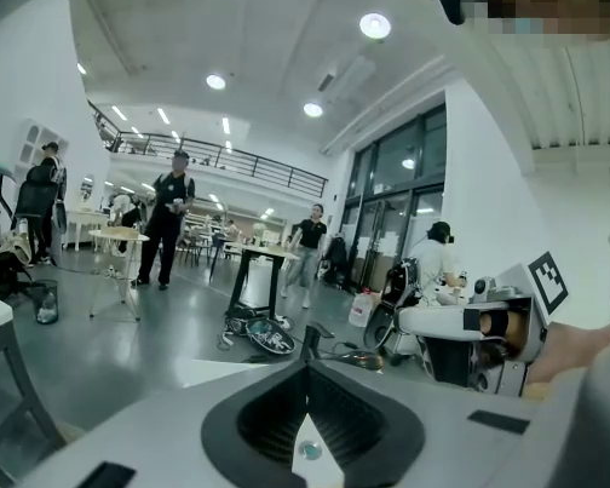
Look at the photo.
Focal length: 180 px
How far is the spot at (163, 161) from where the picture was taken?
496.5 cm
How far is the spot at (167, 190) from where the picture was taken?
199.9 cm
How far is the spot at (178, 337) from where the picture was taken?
119.9 cm
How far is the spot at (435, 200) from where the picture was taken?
305.8 cm
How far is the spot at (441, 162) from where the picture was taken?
302.2 cm
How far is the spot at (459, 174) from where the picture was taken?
229.4 cm
